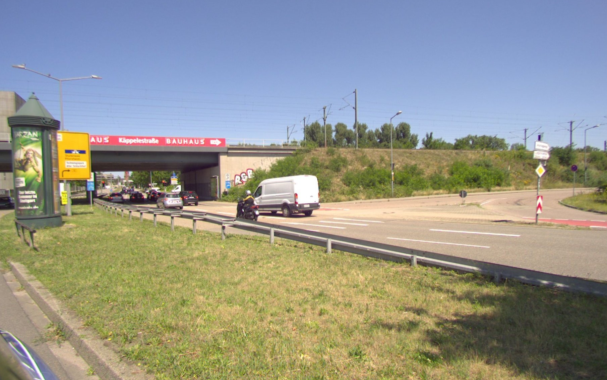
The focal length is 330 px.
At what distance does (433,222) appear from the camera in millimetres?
16478

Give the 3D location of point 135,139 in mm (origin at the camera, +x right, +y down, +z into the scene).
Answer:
(-19415, -5719, 38286)

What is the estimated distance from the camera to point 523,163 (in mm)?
56060

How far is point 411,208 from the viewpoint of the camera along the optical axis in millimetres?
26293

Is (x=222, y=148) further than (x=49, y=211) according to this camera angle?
Yes

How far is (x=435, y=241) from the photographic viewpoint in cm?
1010

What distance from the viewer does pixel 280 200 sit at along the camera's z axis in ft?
68.9

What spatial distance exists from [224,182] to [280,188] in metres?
21.2

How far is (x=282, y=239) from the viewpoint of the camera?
30.8 ft

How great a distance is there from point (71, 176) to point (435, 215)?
75.1ft

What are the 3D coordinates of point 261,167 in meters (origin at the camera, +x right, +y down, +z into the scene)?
(-5.49, -2.88, 43.94)

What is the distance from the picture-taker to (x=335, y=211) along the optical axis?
84.6ft

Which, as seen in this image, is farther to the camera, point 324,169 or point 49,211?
point 324,169

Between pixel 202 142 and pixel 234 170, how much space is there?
5156 millimetres

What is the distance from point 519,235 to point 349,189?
1021 inches

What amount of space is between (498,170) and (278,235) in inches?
1887

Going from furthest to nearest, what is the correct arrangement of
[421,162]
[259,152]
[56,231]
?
[421,162], [259,152], [56,231]

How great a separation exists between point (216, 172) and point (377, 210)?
25384mm

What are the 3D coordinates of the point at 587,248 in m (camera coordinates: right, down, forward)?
(7.17, 1.44, 8.62)

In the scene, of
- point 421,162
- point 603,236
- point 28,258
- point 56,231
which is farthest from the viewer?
point 421,162

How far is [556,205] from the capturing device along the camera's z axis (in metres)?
25.7

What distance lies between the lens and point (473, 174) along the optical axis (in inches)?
1780

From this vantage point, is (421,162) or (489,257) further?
(421,162)
